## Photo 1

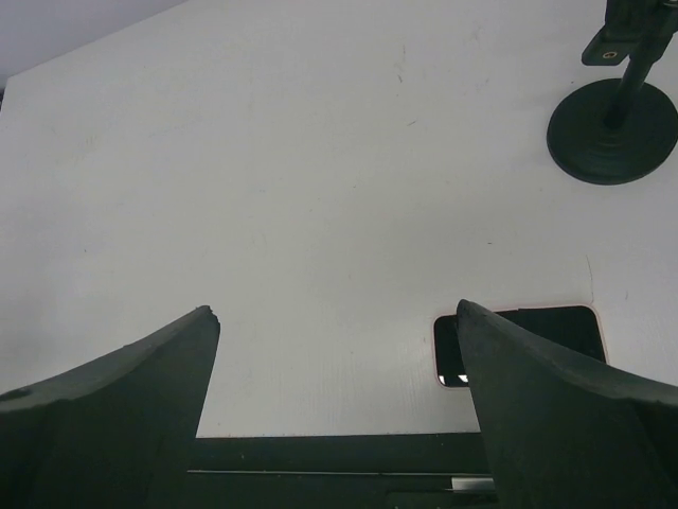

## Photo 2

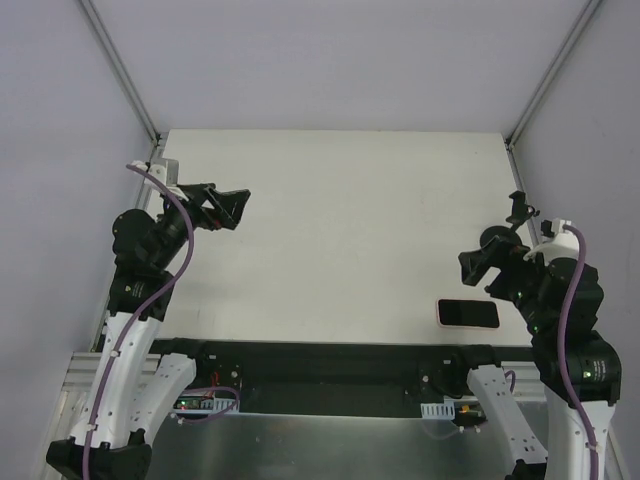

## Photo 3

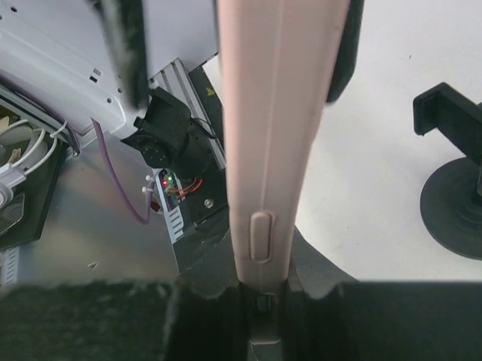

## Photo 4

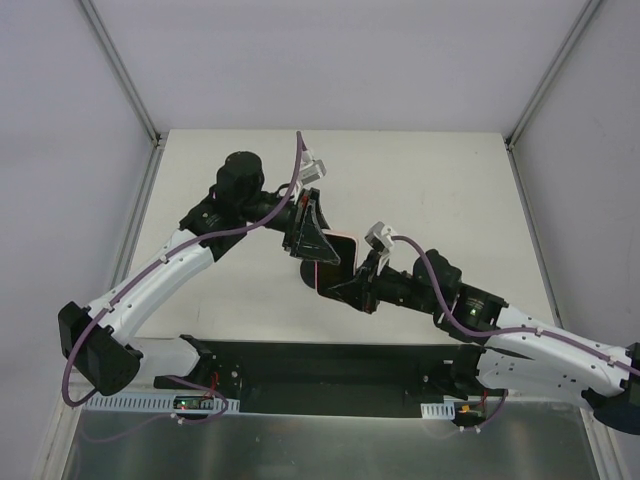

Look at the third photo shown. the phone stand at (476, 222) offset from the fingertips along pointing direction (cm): 9.2
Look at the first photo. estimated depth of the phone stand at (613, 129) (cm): 39.6
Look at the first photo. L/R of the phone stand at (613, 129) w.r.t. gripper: right
